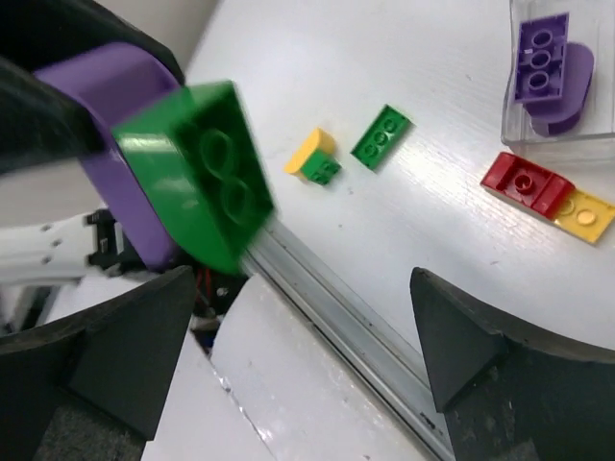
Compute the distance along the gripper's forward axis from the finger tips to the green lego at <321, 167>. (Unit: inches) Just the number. 9.2
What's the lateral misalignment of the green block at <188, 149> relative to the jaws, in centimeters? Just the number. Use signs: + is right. -2.6
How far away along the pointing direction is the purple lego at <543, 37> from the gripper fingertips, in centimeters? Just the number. 20.9
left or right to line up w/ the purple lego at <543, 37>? right
